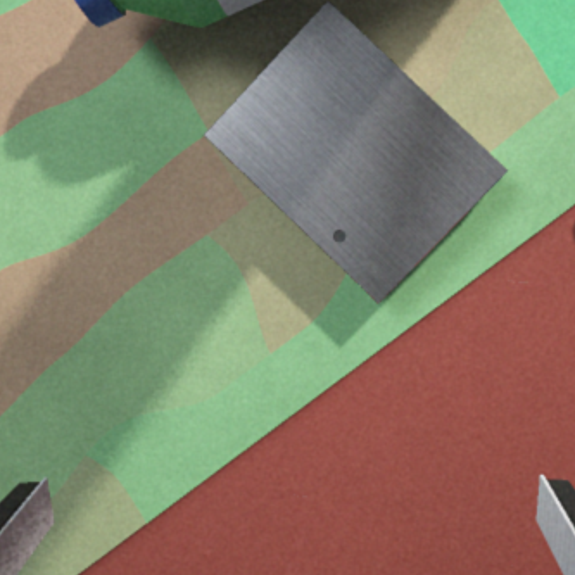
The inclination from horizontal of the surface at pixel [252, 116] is 0°.
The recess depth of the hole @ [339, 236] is 0.3 inches.
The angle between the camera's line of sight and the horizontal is 80°.
